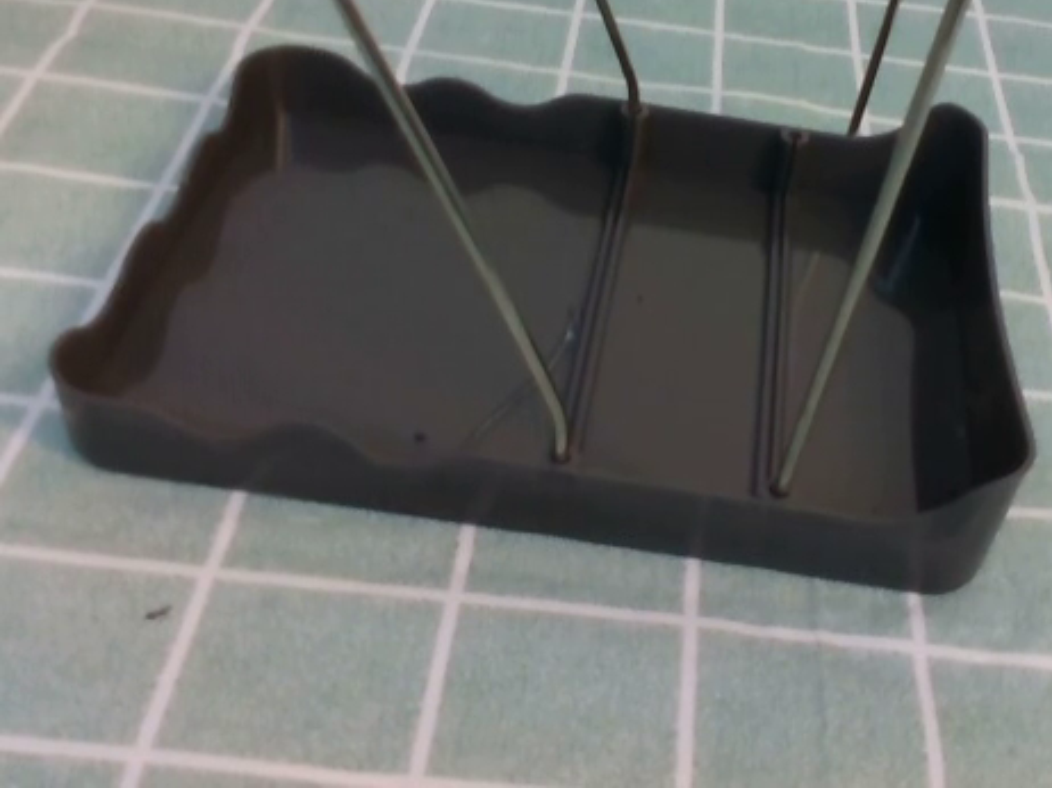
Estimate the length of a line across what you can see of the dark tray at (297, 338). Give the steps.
True size ≈ 27.1 cm
Opposite edges: (144, 231), (1009, 359)
Apparent size = √((1009 - 144)² + (359 - 231)²) = 874 px
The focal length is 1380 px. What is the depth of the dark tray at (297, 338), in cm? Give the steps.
Distance = focal length × true size / apparent size = 1380 × 27.1 / 874 = 42.8 cm
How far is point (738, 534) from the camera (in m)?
0.370
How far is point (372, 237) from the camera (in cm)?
46.1
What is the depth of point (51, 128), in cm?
47.9
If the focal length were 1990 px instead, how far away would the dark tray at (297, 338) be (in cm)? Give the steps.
Distance = focal length × true size / apparent size = 1990 × 27.1 / 874 = 61.7 cm
